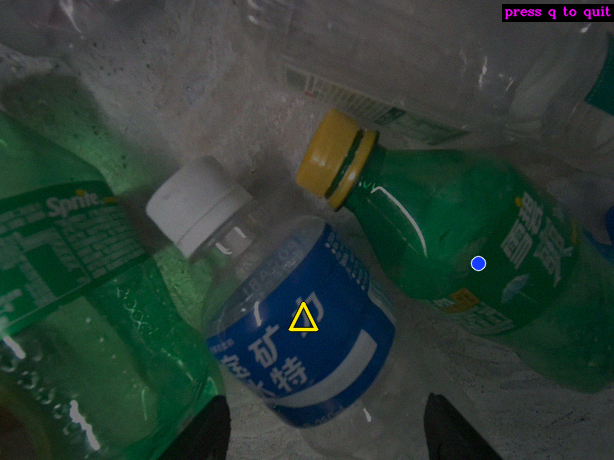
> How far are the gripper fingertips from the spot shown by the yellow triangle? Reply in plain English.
Distance is 3.4 cm.
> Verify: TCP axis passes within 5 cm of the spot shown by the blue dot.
No
